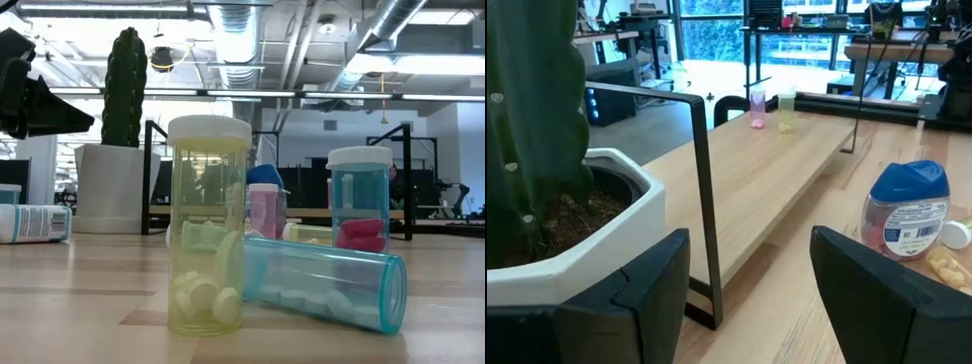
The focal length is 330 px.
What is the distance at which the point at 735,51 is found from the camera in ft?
13.91

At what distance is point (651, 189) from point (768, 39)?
432.7cm

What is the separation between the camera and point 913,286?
0.214 ft

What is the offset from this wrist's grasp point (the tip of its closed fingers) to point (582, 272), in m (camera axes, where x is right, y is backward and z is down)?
(-0.064, -0.015, 0.015)

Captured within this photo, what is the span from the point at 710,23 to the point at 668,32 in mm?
574

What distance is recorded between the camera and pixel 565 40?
5.34 inches

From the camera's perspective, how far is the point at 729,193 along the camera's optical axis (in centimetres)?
35.3

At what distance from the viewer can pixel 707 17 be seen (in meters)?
4.17

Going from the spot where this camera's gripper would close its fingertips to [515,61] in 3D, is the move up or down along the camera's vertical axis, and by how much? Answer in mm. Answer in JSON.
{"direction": "up", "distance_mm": 66}

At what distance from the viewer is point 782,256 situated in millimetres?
330

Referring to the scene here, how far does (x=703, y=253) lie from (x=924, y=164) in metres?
0.21

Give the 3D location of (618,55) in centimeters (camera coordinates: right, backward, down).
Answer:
(-124.9, -365.3, -141.8)

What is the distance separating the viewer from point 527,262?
150 millimetres

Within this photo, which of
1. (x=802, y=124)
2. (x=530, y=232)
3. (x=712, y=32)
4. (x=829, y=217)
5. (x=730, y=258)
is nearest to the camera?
(x=530, y=232)

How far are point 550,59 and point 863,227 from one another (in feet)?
0.97

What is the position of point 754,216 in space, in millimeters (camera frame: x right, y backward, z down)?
(23, -314, 33)

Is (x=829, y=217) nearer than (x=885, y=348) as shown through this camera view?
No

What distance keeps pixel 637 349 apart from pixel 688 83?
411.2 centimetres

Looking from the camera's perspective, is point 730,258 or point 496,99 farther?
point 730,258

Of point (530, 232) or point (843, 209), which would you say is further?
point (843, 209)

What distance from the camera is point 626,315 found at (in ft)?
0.18

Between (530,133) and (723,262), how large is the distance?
16.8 cm

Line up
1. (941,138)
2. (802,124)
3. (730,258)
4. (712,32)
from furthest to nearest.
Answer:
(712,32) → (941,138) → (802,124) → (730,258)

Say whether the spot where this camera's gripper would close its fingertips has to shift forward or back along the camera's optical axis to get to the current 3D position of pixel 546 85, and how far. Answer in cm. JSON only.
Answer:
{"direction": "forward", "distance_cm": 2.9}

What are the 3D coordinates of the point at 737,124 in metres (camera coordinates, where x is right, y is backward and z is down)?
(0.014, -0.557, -0.096)

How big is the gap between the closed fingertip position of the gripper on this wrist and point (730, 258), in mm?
158

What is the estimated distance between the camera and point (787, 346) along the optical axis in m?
0.24
